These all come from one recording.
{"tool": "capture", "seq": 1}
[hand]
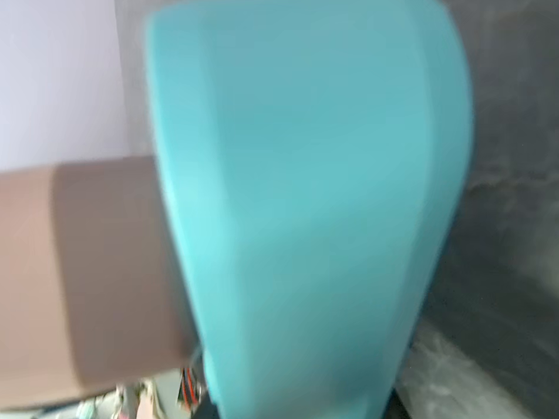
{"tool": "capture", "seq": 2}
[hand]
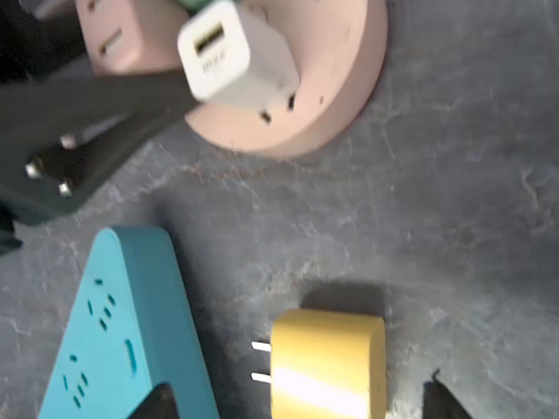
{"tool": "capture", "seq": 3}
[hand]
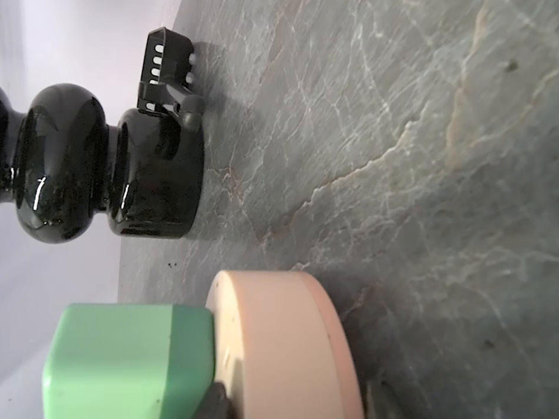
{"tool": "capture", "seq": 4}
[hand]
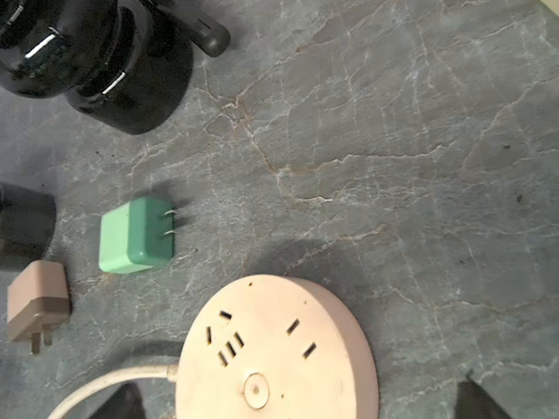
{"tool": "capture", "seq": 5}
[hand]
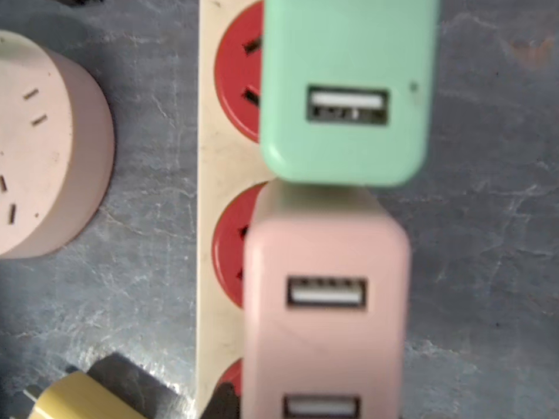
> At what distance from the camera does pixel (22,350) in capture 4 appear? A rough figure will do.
The estimated depth of pixel (22,350) in capture 4 from the camera is 0.34 m.
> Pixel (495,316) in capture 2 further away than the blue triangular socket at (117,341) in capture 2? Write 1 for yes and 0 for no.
0
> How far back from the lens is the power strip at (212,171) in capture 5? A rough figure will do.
Along the camera's viewing axis, the power strip at (212,171) in capture 5 is 0.10 m out.
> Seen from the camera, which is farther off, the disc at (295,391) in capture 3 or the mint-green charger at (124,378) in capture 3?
Looking at the disc at (295,391) in capture 3 and the mint-green charger at (124,378) in capture 3, the one further back is the mint-green charger.
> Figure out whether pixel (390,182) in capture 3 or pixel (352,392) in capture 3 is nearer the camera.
Between pixel (352,392) in capture 3 and pixel (390,182) in capture 3, the one that comes first in depth is pixel (352,392) in capture 3.
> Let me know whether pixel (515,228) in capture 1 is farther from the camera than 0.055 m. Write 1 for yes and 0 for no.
1
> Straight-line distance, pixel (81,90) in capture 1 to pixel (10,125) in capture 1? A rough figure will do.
Going straight from pixel (81,90) in capture 1 to pixel (10,125) in capture 1 covers 0.10 m.
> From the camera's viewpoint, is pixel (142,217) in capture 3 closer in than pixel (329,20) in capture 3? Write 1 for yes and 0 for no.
0
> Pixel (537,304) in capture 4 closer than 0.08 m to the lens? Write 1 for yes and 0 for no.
0
